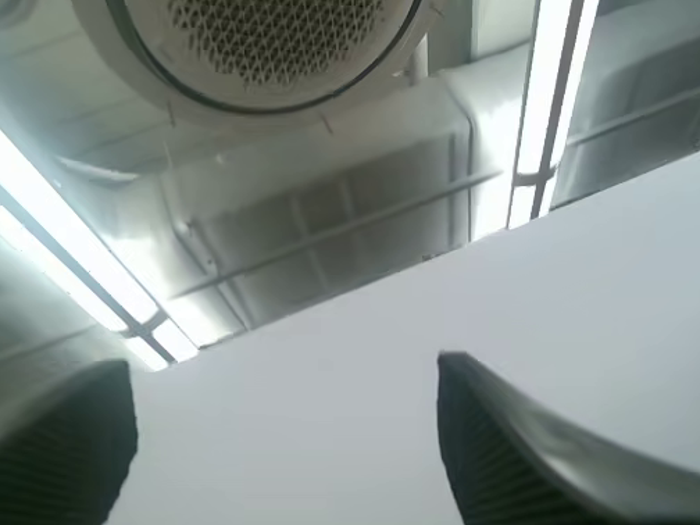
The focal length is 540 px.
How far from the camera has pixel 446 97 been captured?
145.2cm

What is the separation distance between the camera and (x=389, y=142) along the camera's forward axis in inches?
55.41

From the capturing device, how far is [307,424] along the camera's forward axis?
770 millimetres

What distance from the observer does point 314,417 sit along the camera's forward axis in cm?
77.3

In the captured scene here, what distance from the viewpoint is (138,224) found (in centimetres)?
134.0

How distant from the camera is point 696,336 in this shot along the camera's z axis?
689mm

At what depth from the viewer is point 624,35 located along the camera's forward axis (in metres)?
1.48

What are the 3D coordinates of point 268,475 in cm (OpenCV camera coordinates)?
(-11.1, 29.2, 74.3)

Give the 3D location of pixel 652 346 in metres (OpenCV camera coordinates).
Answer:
(0.388, 0.108, 0.697)

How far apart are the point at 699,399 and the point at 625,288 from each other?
0.17 m

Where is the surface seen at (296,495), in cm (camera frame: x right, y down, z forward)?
(-7.1, 30.8, 71.9)

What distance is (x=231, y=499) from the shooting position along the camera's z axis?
2.420 ft

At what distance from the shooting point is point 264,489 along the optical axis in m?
0.73
